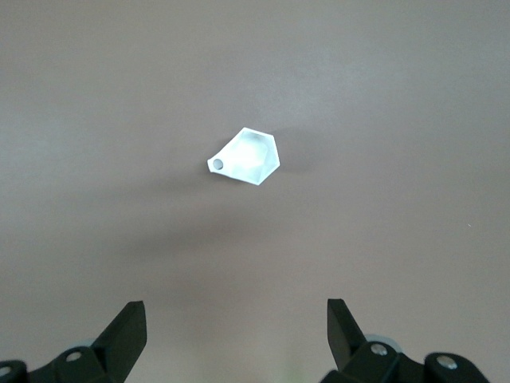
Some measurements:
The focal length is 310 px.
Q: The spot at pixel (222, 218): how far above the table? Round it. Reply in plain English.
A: It's 0.00 metres up.
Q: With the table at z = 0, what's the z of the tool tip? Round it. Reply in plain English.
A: I'd estimate 0.41 metres.
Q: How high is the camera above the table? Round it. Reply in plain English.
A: The camera is at 0.56 metres.
